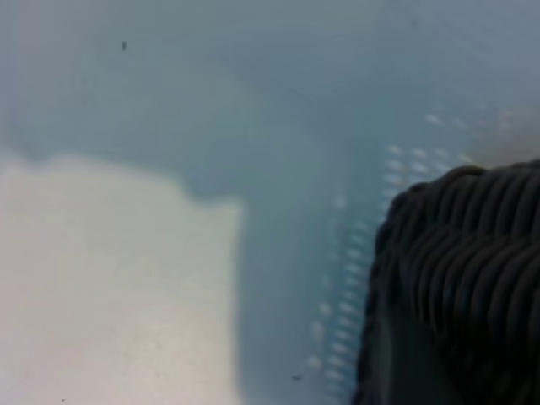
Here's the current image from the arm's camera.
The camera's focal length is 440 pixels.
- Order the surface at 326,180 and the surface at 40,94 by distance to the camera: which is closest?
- The surface at 40,94 is in front.
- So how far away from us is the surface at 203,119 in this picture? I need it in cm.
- Approximately 17.4 centimeters.
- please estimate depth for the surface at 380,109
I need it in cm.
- That's 18.5 centimeters.
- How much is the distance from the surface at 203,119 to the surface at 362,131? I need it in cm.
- Looks like 6.6 centimeters.
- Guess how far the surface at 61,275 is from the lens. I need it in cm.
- Roughly 17.0 centimeters.
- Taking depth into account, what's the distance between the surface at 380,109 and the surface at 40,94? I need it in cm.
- roughly 13.2 centimeters
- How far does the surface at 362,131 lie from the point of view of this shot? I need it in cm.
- The camera is 18.5 centimeters from the surface at 362,131.
